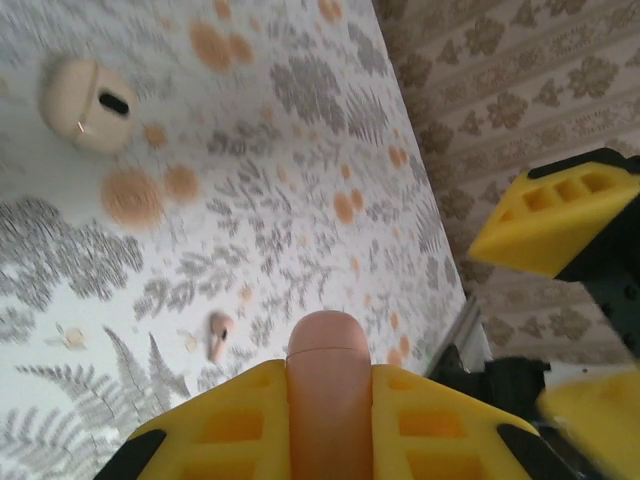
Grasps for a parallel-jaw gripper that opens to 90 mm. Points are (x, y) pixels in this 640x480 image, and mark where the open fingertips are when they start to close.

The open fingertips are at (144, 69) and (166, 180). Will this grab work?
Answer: No

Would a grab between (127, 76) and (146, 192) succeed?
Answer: No

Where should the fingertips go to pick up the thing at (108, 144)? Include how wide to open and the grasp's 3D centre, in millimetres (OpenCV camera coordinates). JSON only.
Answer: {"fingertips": [[25, 83], [137, 134]], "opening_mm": 64, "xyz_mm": [-144, -79, 236]}

